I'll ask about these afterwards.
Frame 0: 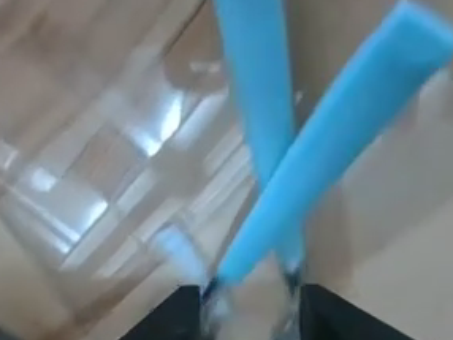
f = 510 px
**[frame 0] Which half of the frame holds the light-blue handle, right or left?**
Right

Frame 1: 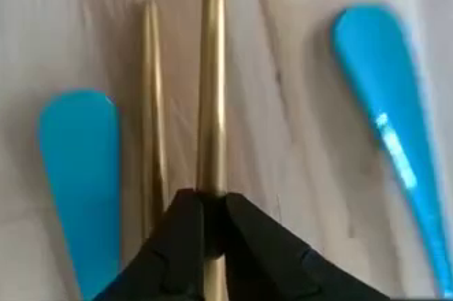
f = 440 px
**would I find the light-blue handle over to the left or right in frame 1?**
Left

